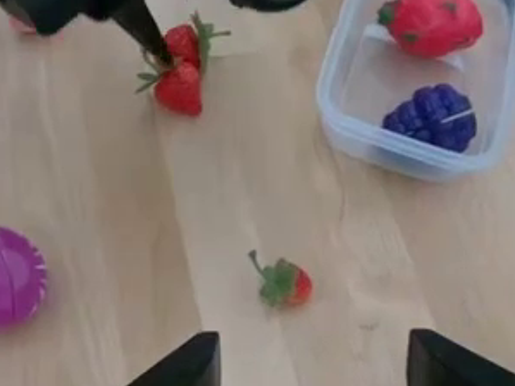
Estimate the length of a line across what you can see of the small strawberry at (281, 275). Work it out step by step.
Real size ≈ 2.6 cm
Endpoints: (262, 281), (304, 270)
Size in pixels = √((304 - 262)² + (281 - 270)²) = 43 px
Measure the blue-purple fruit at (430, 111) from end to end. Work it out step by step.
Real size ≈ 4.9 cm
Endpoints: (403, 102), (476, 127)
Size in pixels = √((476 - 403)² + (127 - 102)²) = 77 px
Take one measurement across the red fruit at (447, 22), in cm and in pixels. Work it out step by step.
Real size ≈ 6.6 cm
Endpoints: (388, 22), (483, 22)
Size in pixels = 483 - 388 = 95 px
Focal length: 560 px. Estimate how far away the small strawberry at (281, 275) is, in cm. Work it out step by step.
Depth = focal length · real size / size in pixels = 560 · 2.6 / 43 = 33.9 cm
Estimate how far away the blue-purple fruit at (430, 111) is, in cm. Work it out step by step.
Depth = focal length · real size / size in pixels = 560 · 4.9 / 77 = 35.6 cm
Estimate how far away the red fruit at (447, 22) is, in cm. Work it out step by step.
Depth = focal length · real size / size in pixels = 560 · 6.6 / 95 = 38.9 cm
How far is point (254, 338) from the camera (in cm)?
32.9
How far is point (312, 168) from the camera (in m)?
0.377
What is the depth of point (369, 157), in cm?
37.3
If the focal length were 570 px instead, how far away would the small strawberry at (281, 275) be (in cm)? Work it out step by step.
Depth = focal length · real size / size in pixels = 570 · 2.6 / 43 = 34.5 cm
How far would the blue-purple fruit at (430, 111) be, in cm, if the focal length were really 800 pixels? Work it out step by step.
Depth = focal length · real size / size in pixels = 800 · 4.9 / 77 = 50.9 cm
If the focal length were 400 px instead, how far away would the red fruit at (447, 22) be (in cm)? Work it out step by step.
Depth = focal length · real size / size in pixels = 400 · 6.6 / 95 = 27.8 cm
